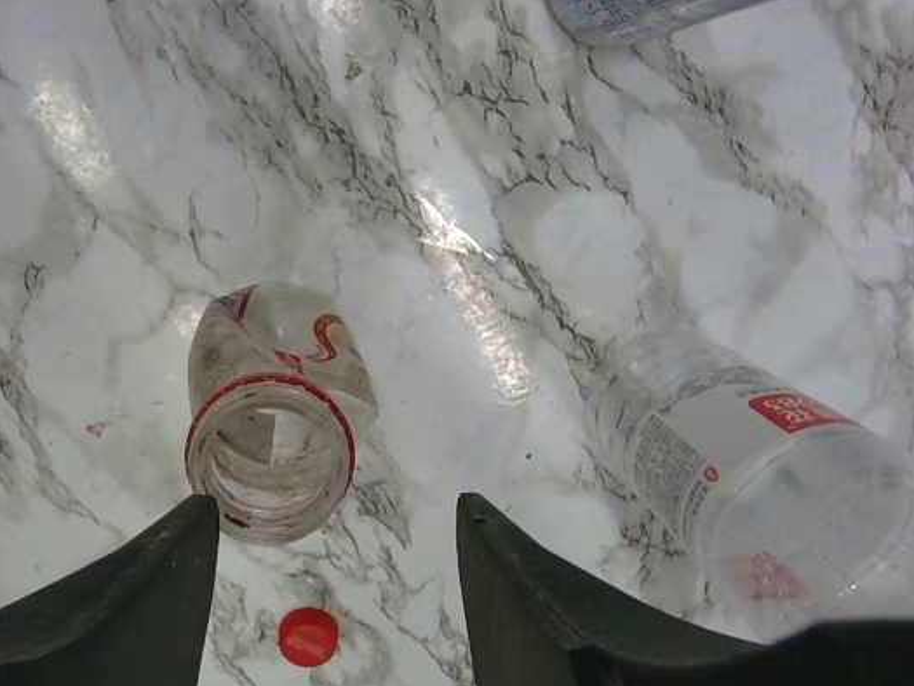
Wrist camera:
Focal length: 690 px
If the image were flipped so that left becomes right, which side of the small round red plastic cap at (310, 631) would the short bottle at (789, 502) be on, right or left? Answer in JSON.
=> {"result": "left"}
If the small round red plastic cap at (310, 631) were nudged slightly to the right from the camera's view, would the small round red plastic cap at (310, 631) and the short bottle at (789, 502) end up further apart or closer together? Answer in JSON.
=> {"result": "closer together"}
